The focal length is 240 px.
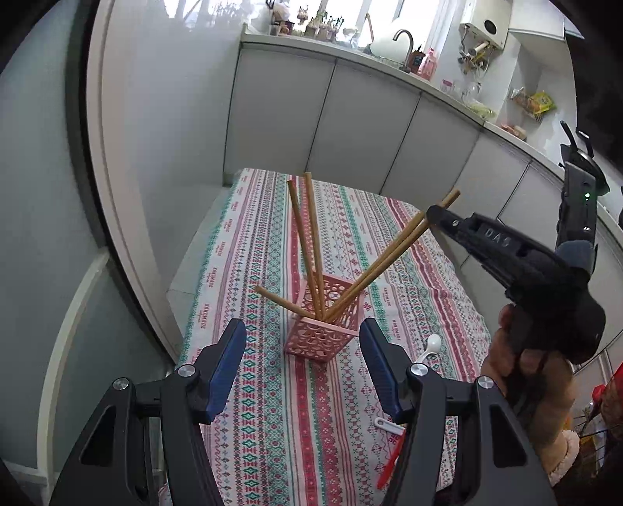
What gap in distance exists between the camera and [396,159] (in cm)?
104.3

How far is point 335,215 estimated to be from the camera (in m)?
0.600

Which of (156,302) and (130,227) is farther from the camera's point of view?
(156,302)

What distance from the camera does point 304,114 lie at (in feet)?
2.961

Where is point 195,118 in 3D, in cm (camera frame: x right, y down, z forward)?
(-33.5, -44.4, 58.5)

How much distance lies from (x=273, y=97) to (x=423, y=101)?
679mm

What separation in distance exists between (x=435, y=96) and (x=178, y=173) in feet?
3.641

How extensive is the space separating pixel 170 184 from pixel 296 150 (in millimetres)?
650

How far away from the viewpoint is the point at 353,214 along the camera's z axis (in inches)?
24.57

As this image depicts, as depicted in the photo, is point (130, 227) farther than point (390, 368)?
Yes

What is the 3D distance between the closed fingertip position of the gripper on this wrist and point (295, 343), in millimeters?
181

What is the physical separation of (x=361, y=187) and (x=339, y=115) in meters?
0.398

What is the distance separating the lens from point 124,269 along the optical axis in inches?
9.24

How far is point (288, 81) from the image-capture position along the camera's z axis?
79.3 centimetres

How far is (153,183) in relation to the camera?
0.466 meters

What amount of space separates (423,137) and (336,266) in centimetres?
92.9

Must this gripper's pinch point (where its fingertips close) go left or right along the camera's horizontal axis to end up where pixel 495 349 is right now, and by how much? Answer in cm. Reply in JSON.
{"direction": "right", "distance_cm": 13.0}

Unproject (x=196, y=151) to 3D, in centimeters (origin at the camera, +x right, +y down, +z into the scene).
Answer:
(-36.3, -37.3, 68.4)

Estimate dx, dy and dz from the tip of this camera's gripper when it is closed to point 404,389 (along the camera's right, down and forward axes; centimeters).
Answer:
(3.6, 1.0, -6.0)

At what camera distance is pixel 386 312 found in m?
0.412

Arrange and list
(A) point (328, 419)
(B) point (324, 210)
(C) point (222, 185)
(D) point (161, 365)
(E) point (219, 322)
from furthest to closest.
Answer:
(C) point (222, 185), (B) point (324, 210), (D) point (161, 365), (E) point (219, 322), (A) point (328, 419)

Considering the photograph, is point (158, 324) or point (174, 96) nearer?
point (158, 324)

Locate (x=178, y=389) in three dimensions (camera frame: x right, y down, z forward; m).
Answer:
(-0.043, 0.043, 0.064)

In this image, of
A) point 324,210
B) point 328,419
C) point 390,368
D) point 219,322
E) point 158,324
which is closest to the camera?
point 390,368

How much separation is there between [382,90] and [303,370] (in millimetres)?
1082

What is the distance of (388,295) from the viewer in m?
0.441

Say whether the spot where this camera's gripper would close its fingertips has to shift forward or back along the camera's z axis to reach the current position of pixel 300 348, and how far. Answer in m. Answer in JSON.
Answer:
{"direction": "forward", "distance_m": 0.173}
